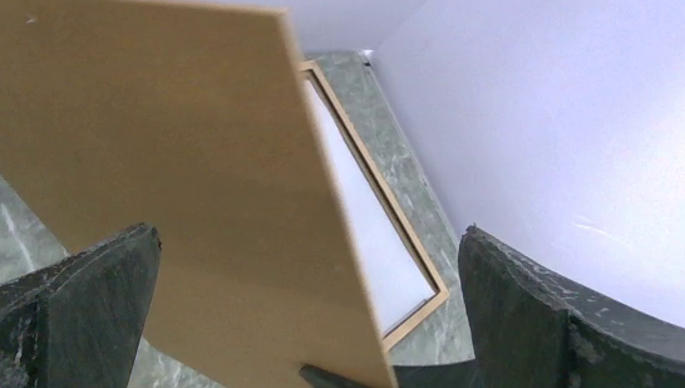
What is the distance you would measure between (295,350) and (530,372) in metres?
0.237

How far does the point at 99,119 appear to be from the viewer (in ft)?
0.761

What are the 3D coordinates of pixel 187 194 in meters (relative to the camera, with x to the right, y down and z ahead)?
(-0.070, 0.000, 0.243)

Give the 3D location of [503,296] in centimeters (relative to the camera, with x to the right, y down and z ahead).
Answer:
(3.3, 2.1, 11.2)

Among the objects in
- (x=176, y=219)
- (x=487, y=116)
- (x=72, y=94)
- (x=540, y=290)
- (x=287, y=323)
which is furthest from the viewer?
(x=487, y=116)

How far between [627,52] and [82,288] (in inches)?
32.10

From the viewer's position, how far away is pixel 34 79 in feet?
0.776

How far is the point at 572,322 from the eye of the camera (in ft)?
0.275

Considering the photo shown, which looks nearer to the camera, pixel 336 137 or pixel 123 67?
pixel 123 67

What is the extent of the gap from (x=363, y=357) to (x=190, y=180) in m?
0.125

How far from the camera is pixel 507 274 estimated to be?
11.0 cm

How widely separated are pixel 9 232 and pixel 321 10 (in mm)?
527

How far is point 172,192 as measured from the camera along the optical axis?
0.819ft

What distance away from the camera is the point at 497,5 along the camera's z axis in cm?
86.7

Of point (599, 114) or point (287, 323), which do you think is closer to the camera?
point (287, 323)

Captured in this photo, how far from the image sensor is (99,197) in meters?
0.305

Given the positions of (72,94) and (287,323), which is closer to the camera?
(72,94)

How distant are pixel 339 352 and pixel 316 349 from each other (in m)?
0.020

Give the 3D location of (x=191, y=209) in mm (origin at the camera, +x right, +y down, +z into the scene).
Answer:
(-71, 7, 253)

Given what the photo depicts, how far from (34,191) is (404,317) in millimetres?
560

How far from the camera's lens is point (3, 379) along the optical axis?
0.257ft

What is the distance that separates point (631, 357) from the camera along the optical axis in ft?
0.220

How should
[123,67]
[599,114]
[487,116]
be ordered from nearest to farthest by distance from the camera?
[123,67]
[599,114]
[487,116]
